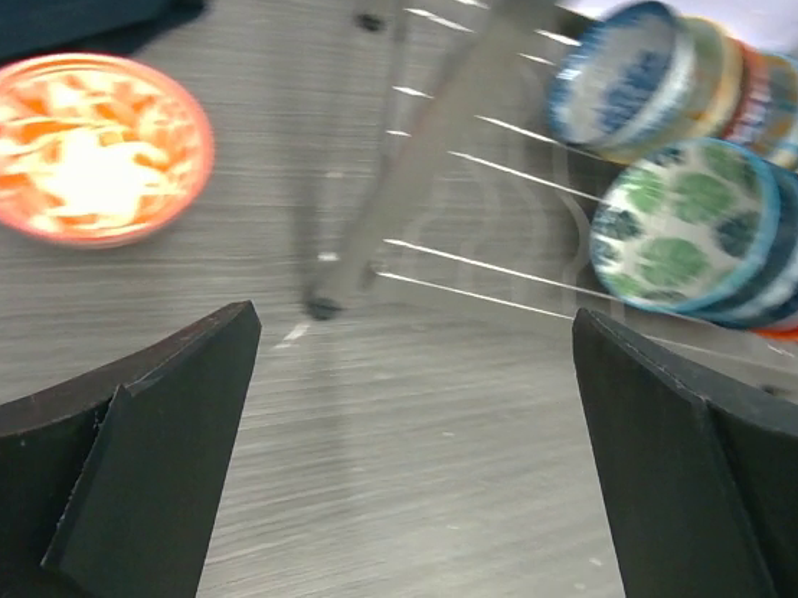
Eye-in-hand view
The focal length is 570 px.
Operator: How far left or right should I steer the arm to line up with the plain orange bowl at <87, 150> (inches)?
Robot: left: 7.6 inches
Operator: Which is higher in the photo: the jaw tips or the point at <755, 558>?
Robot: the jaw tips
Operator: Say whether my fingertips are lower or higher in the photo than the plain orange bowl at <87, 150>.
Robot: lower
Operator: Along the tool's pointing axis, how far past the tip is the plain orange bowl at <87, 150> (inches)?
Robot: 6.6 inches
